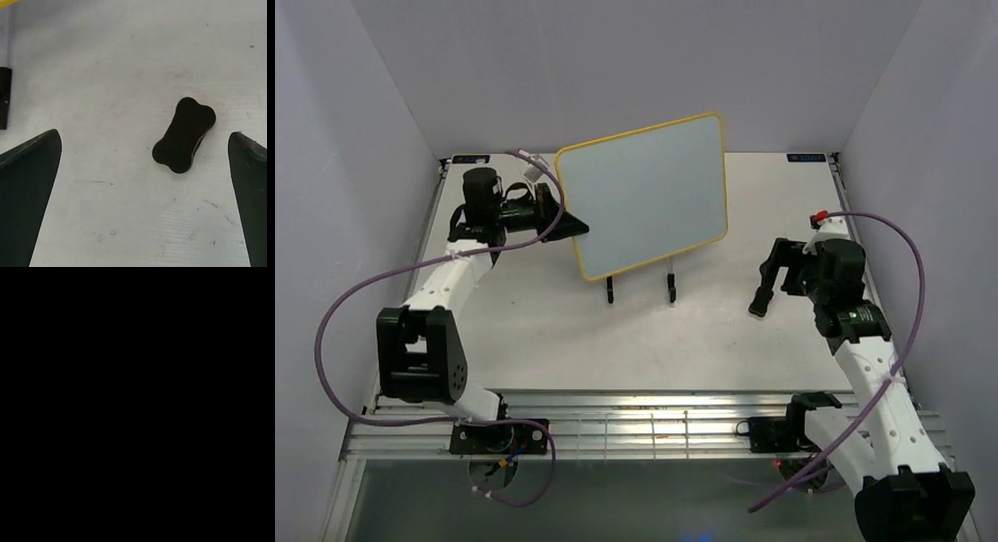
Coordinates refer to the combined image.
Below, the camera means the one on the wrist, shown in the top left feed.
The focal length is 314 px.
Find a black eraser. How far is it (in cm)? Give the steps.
Position in the image: (184, 134)
Edge pixels: (166, 166), (201, 104)
Span in the image = √((201 − 166)² + (166 − 104)²) = 71 px
True span ≈ 6.8 cm
Distance from the camera = focal length × true span ÷ span in the image = 314 × 6.8 ÷ 71 = 30.1 cm
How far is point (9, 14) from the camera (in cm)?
38.5
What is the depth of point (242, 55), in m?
0.322
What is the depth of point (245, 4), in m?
0.331
